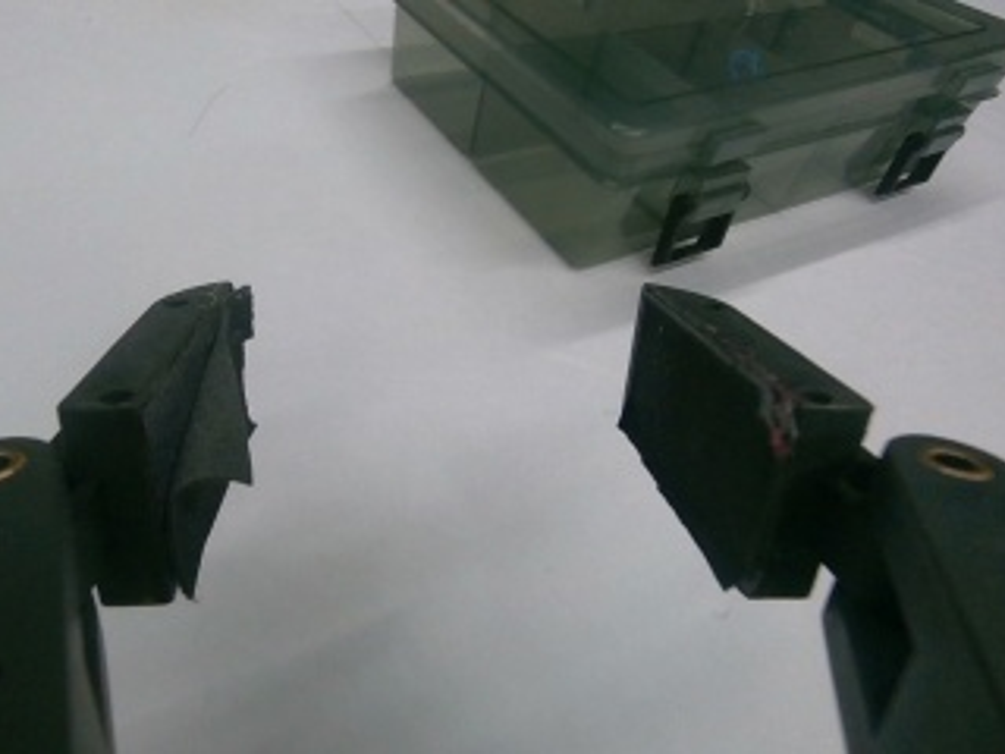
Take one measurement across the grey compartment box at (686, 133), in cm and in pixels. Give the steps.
Real span ≈ 24.0 cm
Endpoints: (444, 133), (962, 133)
Span in pixels = 962 - 444 = 518 px
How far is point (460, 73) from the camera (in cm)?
29.8
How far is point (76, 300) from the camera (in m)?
0.231
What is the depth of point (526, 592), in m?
0.184
